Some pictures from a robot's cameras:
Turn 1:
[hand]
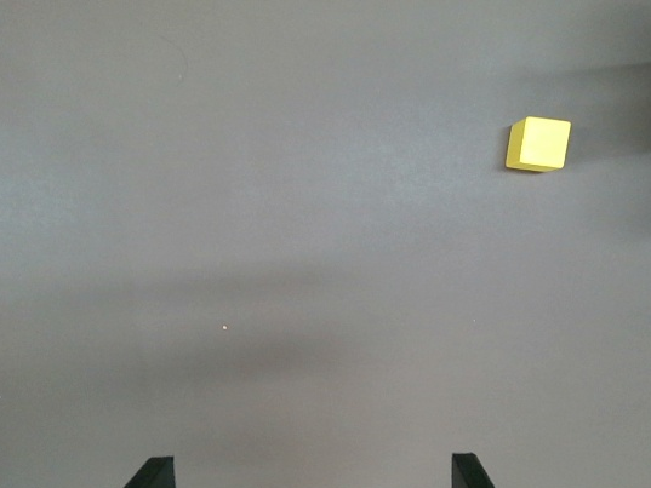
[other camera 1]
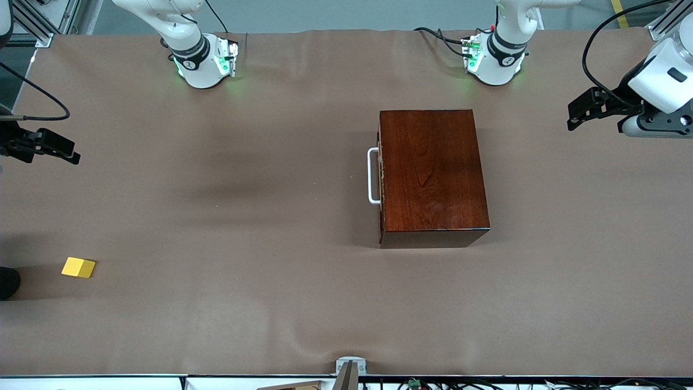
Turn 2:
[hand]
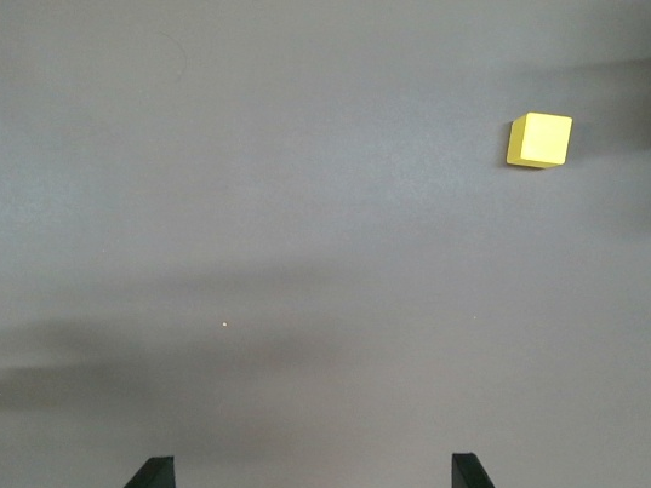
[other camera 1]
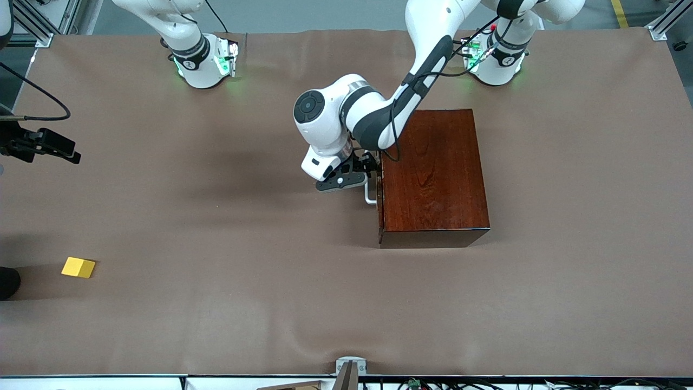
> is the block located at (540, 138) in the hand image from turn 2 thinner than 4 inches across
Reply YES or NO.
YES
